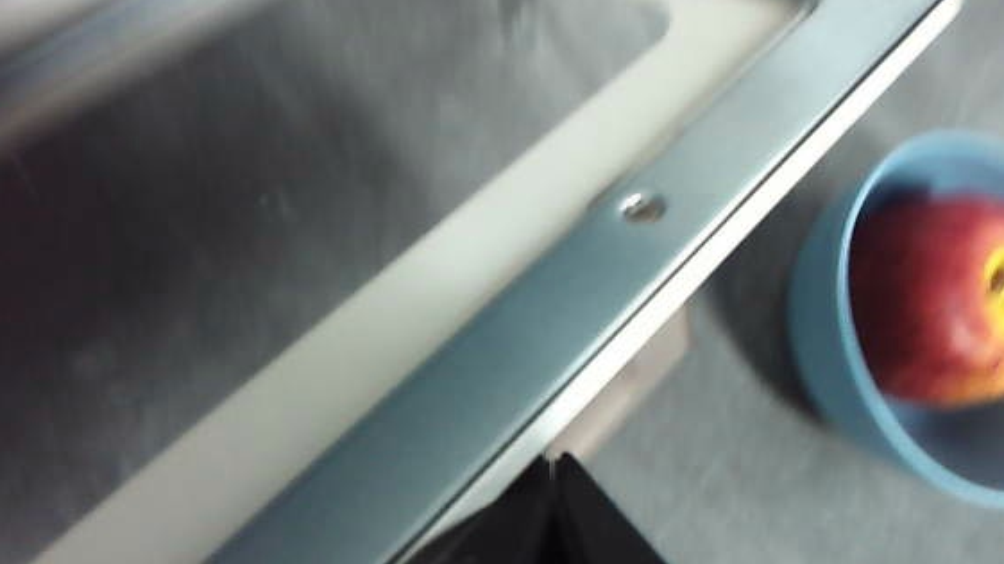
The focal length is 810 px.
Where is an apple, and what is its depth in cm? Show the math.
Position in the image: (960, 278)
Edges: (960, 196), (960, 405)
Size in the image = 405 - 196 = 209 px
True size ≈ 7.3 cm
Distance from the camera = focal length * true size / size in the image = 810 * 7.3 / 209 = 28.3 cm
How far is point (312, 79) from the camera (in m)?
0.218
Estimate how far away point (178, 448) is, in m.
0.135
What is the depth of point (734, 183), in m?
0.140
